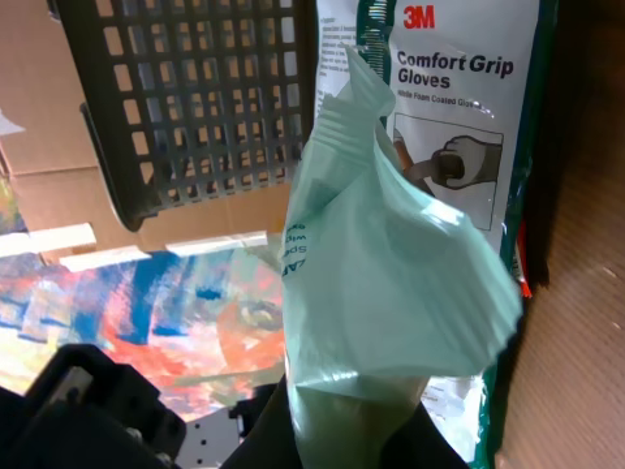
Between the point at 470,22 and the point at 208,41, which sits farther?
the point at 208,41

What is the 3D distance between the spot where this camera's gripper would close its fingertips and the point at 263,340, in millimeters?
1141

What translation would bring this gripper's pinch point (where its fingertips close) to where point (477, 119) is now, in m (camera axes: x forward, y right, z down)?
(0.048, 0.052, -0.074)

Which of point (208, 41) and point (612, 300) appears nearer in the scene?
point (612, 300)

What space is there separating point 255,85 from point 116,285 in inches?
29.09

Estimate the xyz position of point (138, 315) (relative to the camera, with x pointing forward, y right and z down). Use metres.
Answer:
(1.088, -0.436, 0.205)

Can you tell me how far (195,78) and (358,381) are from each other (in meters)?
0.47

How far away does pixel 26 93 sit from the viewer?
0.81 metres

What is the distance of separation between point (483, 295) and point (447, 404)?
0.629 feet

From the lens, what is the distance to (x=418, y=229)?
7.6 centimetres

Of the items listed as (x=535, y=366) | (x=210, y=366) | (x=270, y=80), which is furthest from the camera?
(x=210, y=366)

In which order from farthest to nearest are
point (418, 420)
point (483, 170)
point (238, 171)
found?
1. point (238, 171)
2. point (483, 170)
3. point (418, 420)

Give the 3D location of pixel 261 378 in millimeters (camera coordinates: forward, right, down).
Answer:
(1263, -150, 427)

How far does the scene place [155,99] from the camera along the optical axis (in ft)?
1.56

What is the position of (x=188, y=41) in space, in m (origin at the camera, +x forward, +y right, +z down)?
(0.455, -0.132, -0.206)

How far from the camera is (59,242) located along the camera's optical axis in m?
0.96

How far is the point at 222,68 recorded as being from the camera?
1.564ft

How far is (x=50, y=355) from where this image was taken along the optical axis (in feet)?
3.60

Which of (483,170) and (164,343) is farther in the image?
(164,343)

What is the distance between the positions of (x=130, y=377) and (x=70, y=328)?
1.02 metres

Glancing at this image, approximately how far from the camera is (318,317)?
0.247 feet

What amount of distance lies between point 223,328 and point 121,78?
807mm

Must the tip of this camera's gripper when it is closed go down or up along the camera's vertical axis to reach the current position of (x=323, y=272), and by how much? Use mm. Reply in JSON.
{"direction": "up", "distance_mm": 27}

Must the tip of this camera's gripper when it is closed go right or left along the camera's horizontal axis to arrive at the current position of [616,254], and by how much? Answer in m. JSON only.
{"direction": "right", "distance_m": 0.091}

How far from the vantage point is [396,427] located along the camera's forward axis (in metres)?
0.06

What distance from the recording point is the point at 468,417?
223 mm

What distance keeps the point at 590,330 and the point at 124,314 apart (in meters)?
1.11
